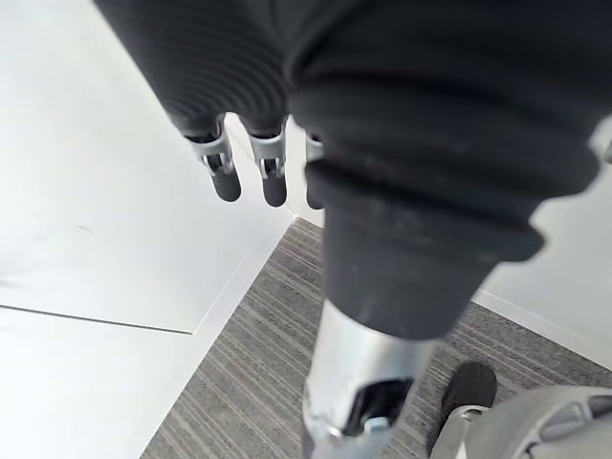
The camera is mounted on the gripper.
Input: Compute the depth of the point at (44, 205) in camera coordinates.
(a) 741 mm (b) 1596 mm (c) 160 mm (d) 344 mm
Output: (d)
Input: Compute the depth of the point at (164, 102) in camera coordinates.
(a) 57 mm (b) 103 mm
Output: (b)
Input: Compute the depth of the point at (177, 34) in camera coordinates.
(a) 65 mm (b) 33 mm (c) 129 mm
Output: (a)
